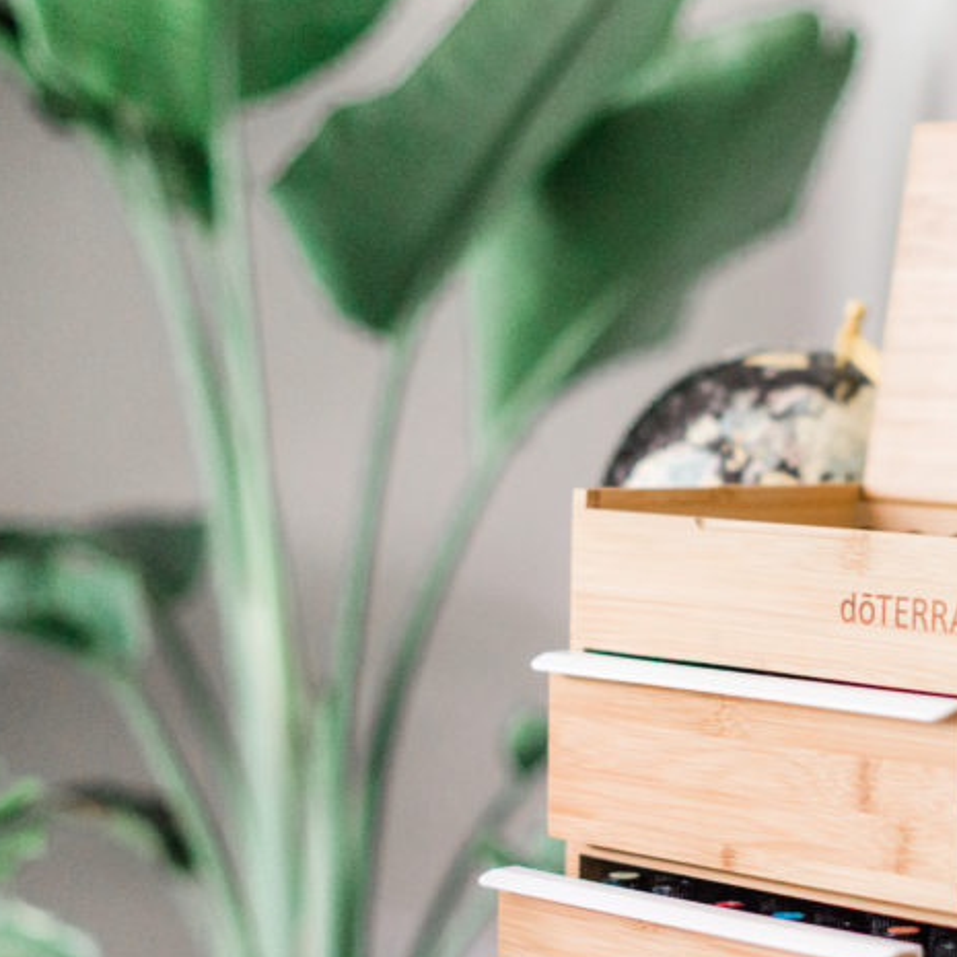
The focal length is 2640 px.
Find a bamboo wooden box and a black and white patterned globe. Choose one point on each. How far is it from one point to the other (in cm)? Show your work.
Bamboo wooden box: at (927, 649), depth ≈ 94.8 cm
Black and white patterned globe: at (752, 424), depth ≈ 122.3 cm
Difference across the image ≈ 11.3 cm
Depth difference = 122.3 − 94.8 = 27.5 cm
Straight-line distance = √(difference across the image² + depth difference²) = √(11.3² + 27.5²) = 29.7 cm
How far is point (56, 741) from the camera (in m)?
1.76
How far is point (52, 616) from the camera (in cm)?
157.2
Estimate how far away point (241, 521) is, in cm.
154.9
